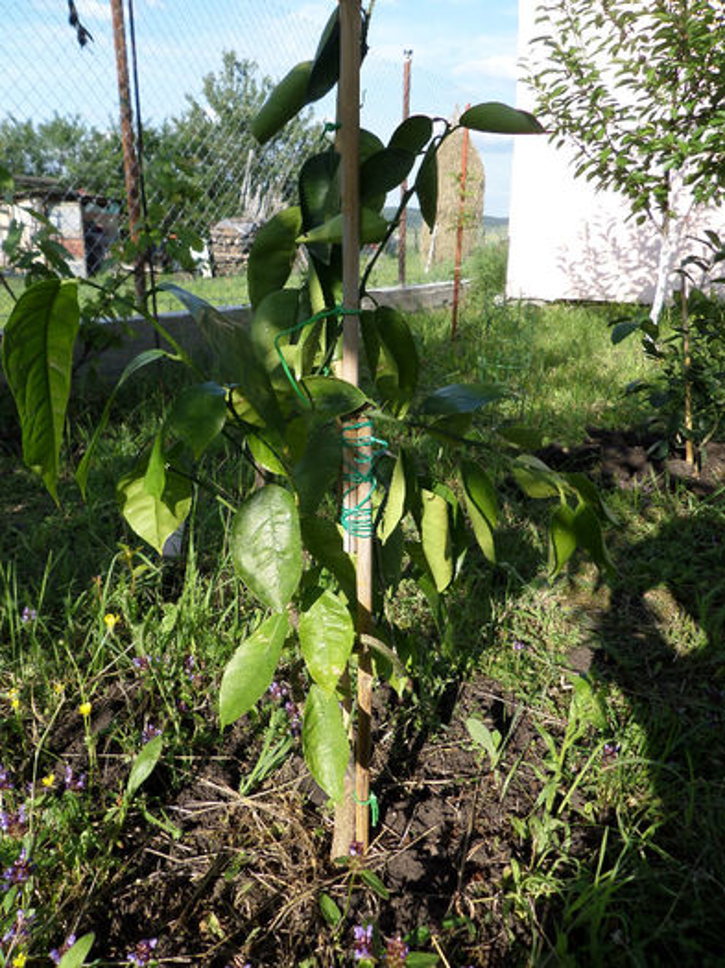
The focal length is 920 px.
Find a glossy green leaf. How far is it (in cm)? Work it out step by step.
Position in the image: (106, 412)
Edges: (76, 480), (148, 351)
Size in the image = √((148 − 76)² + (480 − 351)²) = 148 px
Physical size ≈ 11.3 cm
Depth = focal length × physical size ÷ size in the image = 920 × 11.3 ÷ 148 = 70.2 cm
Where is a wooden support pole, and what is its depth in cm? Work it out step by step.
Position in the image: (460, 231)
Edges: (452, 338), (467, 106)
Size in the image = √((467 − 452)² + (338 − 106)²) = 232 px
Physical size ≈ 91.5 cm
Depth = focal length × physical size ÷ size in the image = 920 × 91.5 ÷ 232 = 362.8 cm
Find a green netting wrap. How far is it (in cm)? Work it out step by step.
Position in the image: (360, 478)
Edges: (358, 537), (362, 421)
Size in the image = √((362 − 358)² + (537 − 421)²) = 116 px
Physical size ≈ 10.1 cm
Depth = focal length × physical size ÷ size in the image = 920 × 10.1 ÷ 116 = 80.1 cm
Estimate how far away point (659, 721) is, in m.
1.16
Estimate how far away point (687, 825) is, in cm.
99.7
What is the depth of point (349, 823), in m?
0.93
